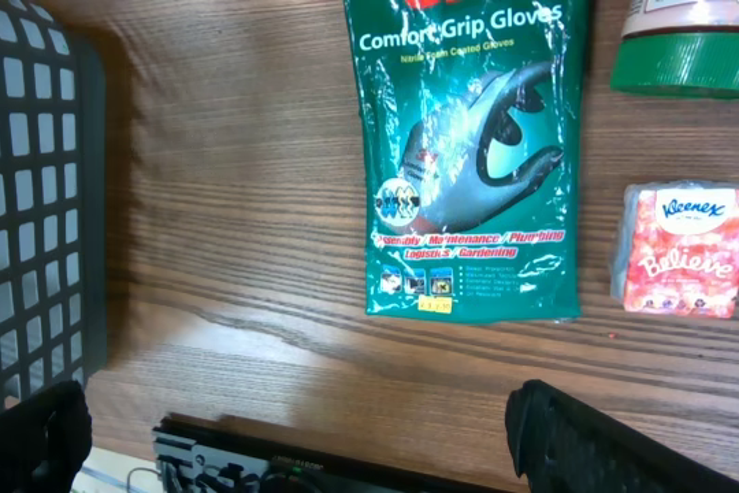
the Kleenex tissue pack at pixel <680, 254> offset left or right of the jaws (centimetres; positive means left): -21.0
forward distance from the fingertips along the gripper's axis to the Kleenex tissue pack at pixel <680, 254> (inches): 5.8
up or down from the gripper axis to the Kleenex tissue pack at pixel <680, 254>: down
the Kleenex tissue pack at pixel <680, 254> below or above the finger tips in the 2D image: above
